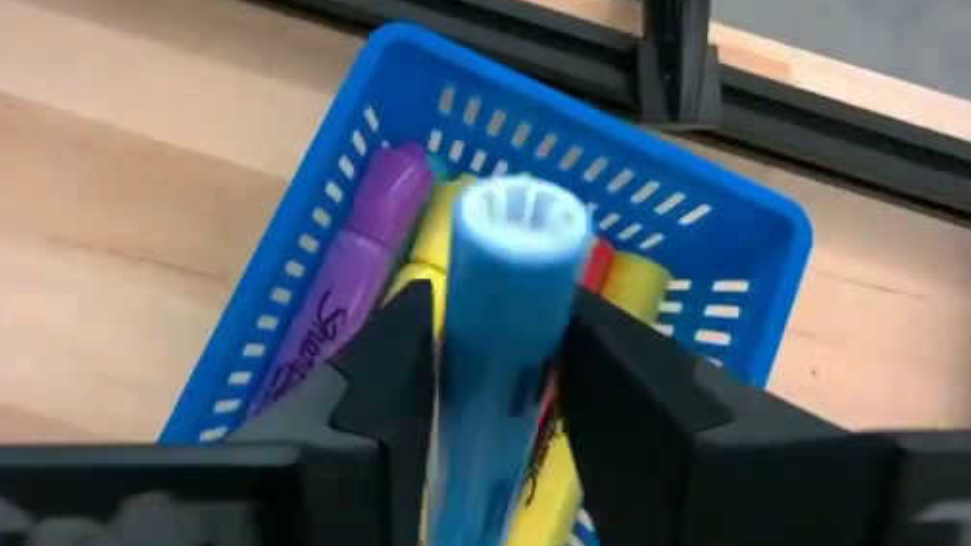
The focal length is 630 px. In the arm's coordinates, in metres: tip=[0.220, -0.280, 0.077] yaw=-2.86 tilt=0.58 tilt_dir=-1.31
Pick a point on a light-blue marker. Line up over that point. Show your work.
Light-blue marker: at (493, 366)
Spot straight below the gripper: (503, 310)
Gap right in the image ≈ -0.004 m
Gap up in the image ≈ -0.009 m
Image right, in the arm's axes = (cos(yaw), sin(yaw)) = (cos(-2.86), sin(-2.86)) = (-0.961, -0.278)
Image up, in the arm's axes = (-sin(yaw), cos(yaw)) = (0.278, -0.961)
Move = gap right × image right + gap up × image up = -0.004 × (-0.961, -0.278) + (-0.009) × (0.278, -0.961) = (0.001, 0.010) m
Target = tip + move = (0.220, -0.280) + (0.001, 0.010) = (0.221, -0.270) m
Length of the move = √(0.001² + 0.010²) = 0.010 m
Lined up to begin with (within 0.02 m)? 0.010 < 0.02, so yes
